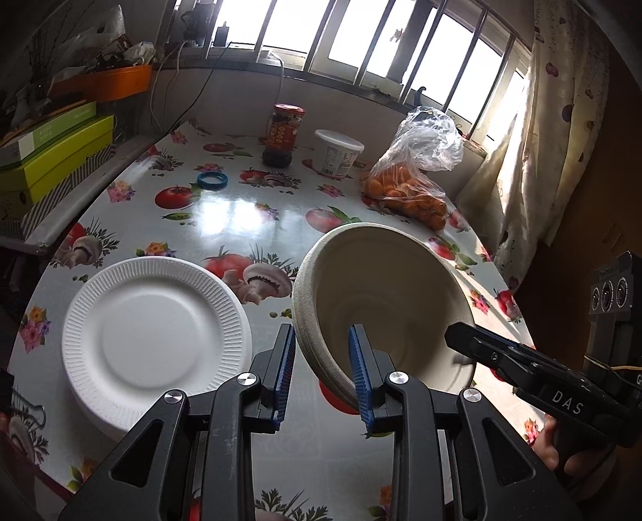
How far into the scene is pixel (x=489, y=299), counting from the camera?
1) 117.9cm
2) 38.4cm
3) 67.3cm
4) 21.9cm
2
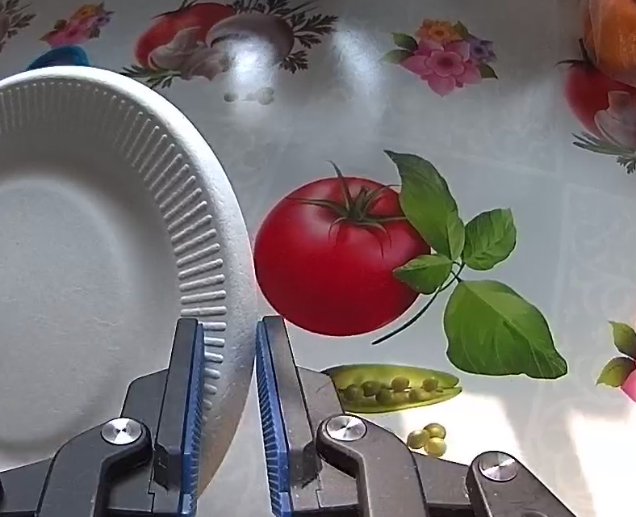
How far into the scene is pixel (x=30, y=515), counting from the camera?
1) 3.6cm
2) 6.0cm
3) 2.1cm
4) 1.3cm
2
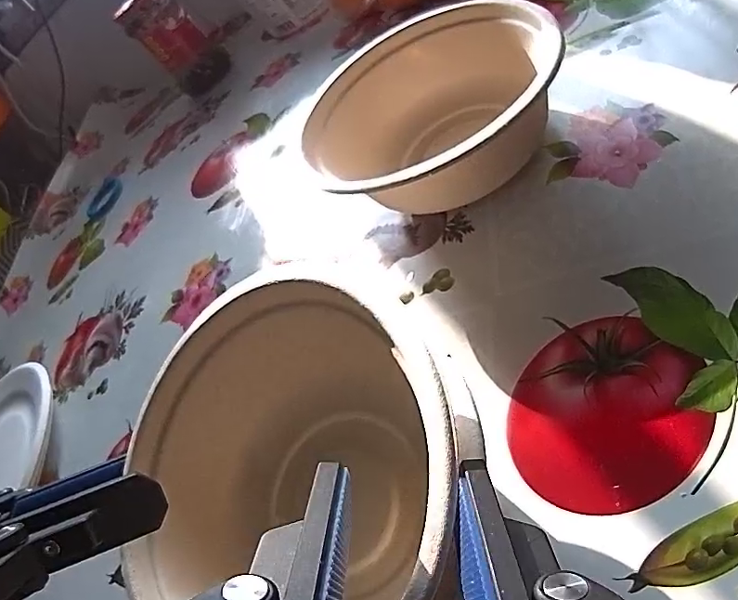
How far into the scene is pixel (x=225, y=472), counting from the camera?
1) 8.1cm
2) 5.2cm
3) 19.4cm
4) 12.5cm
3
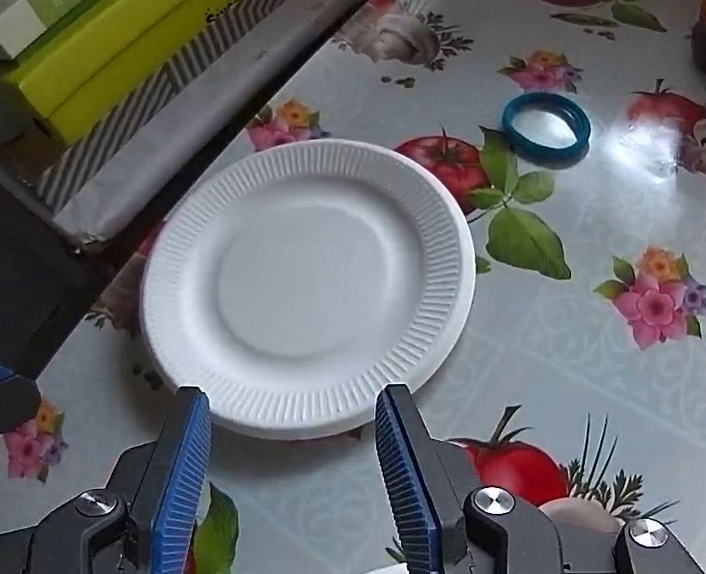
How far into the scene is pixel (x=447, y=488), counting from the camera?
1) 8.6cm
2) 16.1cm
1
